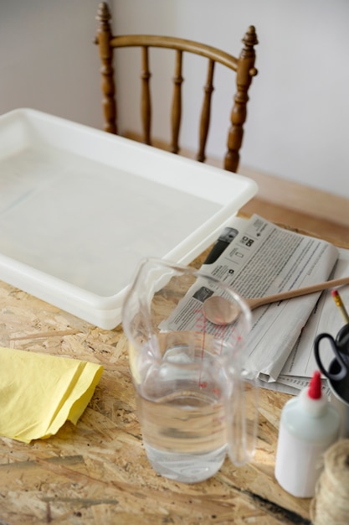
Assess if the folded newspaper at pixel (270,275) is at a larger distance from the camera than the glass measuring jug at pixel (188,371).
yes
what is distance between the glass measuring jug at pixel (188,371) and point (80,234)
~42.5 cm
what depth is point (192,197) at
~145.0 cm
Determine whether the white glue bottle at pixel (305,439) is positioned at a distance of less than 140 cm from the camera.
yes
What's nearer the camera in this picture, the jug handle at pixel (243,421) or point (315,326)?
the jug handle at pixel (243,421)
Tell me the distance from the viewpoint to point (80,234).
~136.7 cm
